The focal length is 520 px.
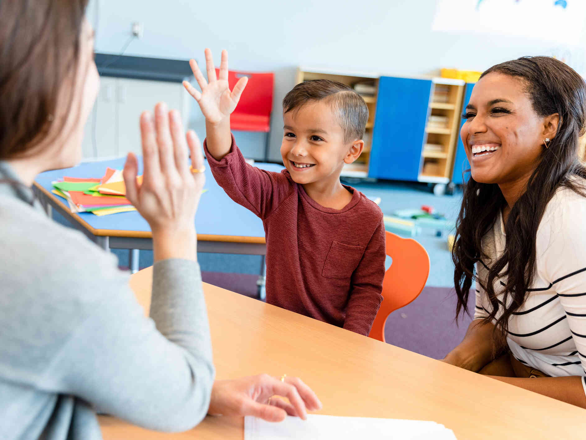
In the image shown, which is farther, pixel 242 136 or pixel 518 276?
pixel 242 136

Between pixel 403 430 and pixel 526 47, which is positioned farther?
pixel 526 47

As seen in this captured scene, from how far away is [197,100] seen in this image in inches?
47.9

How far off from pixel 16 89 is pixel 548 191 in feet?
3.64

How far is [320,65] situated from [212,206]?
4015 millimetres

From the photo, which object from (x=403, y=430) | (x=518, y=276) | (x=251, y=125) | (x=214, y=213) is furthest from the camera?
(x=251, y=125)

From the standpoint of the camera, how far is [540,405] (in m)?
0.93

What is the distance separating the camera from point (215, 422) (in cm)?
82

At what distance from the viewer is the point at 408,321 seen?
2795mm

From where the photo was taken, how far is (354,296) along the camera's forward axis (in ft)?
4.76

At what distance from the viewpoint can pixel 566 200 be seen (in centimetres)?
114

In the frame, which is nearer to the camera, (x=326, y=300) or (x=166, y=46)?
(x=326, y=300)

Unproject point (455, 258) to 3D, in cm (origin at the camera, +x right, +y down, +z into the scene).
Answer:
(47, 11, 151)

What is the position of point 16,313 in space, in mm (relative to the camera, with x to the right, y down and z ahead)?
(-233, 78, 438)

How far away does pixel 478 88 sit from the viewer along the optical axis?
134 cm

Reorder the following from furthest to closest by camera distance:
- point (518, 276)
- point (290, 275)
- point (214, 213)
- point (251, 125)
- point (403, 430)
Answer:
point (251, 125) > point (214, 213) > point (290, 275) > point (518, 276) > point (403, 430)

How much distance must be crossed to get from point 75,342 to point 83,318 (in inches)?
0.9

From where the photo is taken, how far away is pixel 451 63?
5.69 meters

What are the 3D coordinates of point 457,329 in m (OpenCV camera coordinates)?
(0.86, 0.57, 2.72)

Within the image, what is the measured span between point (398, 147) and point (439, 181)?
0.60 meters

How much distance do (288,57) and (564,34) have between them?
306 centimetres

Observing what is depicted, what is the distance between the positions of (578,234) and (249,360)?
0.72 m

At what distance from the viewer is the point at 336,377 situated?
3.14ft
